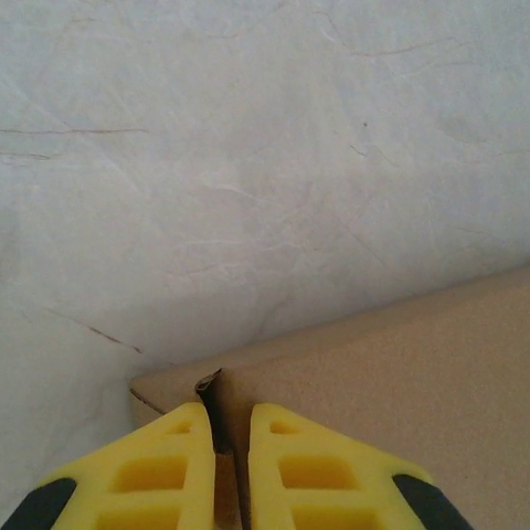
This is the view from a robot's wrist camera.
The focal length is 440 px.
**Question:** How far do the arm's fingertips sit from the box at x=433, y=375?
(A) 5 inches (B) 3 inches (C) 2 inches (D) 8 inches
**Answer:** (B)

